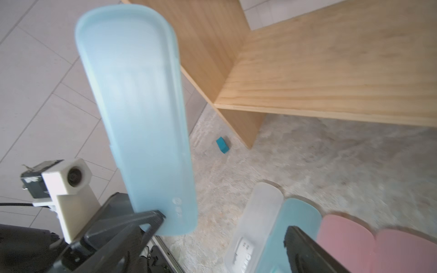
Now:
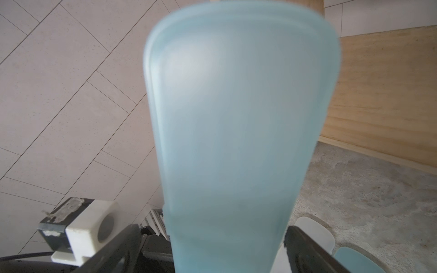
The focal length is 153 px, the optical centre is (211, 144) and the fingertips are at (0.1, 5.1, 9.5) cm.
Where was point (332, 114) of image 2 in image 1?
[252, 87]
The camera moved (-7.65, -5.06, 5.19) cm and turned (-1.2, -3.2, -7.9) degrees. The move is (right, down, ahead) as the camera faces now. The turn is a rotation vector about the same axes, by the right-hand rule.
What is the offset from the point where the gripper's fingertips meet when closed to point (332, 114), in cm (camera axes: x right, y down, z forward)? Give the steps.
Same point in image 1: (252, 87)
Lens distortion: small
With the camera's turn undone = (252, 87) rotated by (1.2, 3.2, 7.9) degrees = (270, 89)
Disparity in x = 270 - 332 = -62 px
Pixels from centre = 270 - 211 = 59 px
Depth = (focal length * move right - pixels from centre * move ahead) / disparity = (153 * (-7.65) - 59 * 5.19) / (-62) = (-1170.45 - 306.21) / (-62) = -1476.66 / (-62) = 23.8 cm
Right of the camera ≈ 18.9 cm
Down from the camera ≈ -4.5 cm
From the fingertips = (right, down, depth) - fingertips = (18.9, -4.5, 23.8) - (0.1, 5.1, 9.5) = (18.8, -9.6, 14.3) cm
Would closing now pinch that exact spot? no
